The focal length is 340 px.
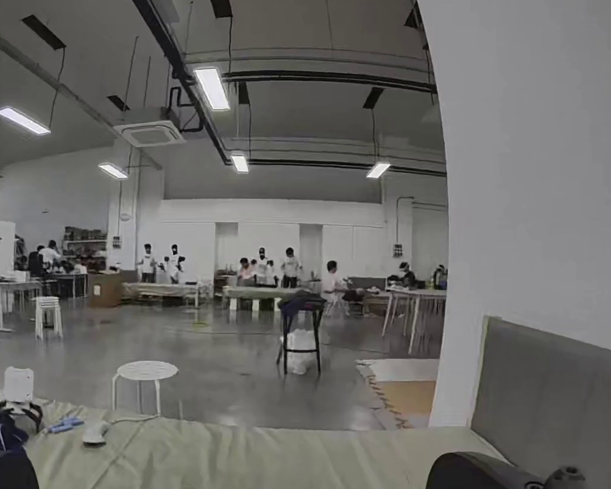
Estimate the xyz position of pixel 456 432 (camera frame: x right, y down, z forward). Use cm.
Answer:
(53.8, 59.6, 97.3)

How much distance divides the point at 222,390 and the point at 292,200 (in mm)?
6282

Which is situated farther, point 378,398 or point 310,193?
point 310,193

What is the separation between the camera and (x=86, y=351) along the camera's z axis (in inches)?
121.37

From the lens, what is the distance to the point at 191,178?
8.239 meters

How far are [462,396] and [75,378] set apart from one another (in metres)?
2.844

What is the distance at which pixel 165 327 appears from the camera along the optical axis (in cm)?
485.7

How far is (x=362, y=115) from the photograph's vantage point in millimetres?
8989

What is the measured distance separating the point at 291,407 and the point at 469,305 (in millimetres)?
1550

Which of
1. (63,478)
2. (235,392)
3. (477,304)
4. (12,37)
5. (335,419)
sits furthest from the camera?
(12,37)

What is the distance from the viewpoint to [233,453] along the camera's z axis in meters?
0.782

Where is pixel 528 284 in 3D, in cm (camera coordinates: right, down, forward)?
(71.3, 9.6, 94.8)

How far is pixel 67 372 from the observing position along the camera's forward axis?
2356 millimetres

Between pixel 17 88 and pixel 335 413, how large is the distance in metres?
8.671

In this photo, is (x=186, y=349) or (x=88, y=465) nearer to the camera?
(x=88, y=465)

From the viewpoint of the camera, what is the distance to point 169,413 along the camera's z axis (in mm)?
1944

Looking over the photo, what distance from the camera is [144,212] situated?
25.715ft

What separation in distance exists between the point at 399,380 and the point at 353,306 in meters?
4.476

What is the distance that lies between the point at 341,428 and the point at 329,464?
4.382 feet

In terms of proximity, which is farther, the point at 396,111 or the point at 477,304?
the point at 396,111

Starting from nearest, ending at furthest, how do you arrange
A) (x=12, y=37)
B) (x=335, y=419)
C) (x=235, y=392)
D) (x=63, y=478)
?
(x=63, y=478) → (x=335, y=419) → (x=235, y=392) → (x=12, y=37)

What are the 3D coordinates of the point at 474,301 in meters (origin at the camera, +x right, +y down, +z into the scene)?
(0.691, 0.202, 1.278)

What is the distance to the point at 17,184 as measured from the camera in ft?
24.346
